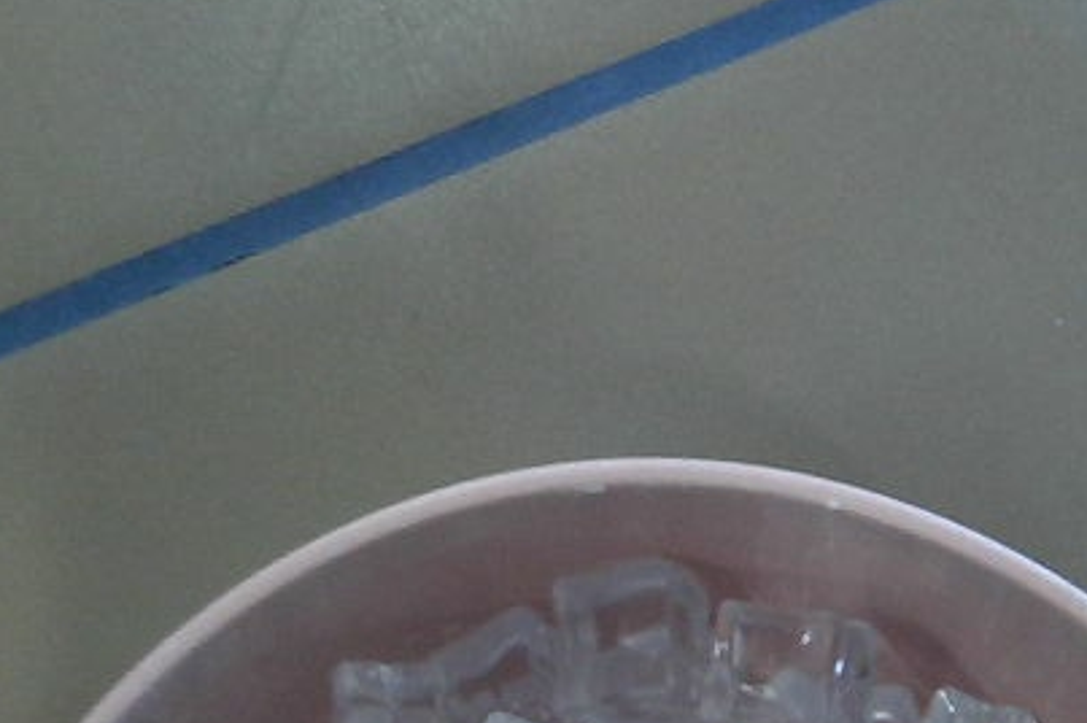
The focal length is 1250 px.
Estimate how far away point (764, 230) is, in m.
0.28
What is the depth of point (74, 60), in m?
0.29
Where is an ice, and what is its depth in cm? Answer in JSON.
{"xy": [794, 667], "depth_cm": 20.4}
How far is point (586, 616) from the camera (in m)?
0.21
